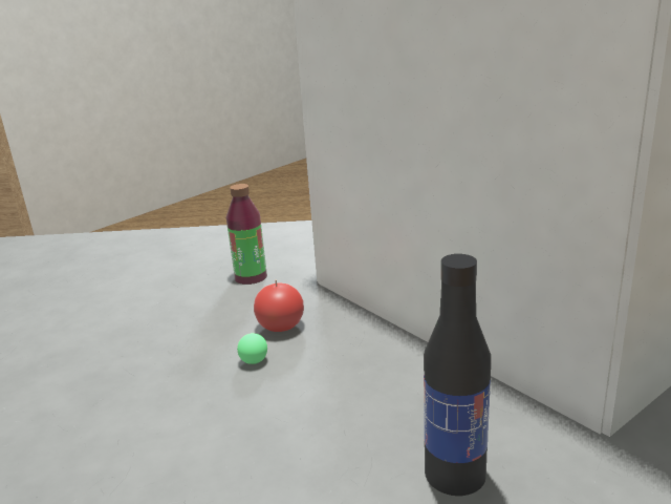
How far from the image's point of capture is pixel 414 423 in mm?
674

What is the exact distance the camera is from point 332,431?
67.1 centimetres

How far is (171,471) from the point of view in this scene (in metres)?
0.628

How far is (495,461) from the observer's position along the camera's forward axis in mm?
613

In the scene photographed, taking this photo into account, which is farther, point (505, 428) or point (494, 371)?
point (494, 371)

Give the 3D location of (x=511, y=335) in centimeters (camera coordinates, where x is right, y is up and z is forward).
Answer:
(20.3, -9.6, 70.0)

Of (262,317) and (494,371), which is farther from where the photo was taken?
(262,317)

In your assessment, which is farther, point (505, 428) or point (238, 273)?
point (238, 273)

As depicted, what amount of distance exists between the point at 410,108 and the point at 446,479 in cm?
41.4

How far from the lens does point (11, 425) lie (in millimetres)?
716

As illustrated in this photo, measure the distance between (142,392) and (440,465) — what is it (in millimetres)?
393

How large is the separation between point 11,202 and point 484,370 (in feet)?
8.125

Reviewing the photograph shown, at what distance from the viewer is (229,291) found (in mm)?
1008

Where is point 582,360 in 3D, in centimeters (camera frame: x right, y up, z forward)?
(25.7, -11.3, 63.0)

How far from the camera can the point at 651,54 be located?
0.489m

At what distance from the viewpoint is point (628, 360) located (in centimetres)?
60.9

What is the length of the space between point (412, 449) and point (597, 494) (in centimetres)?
17.9
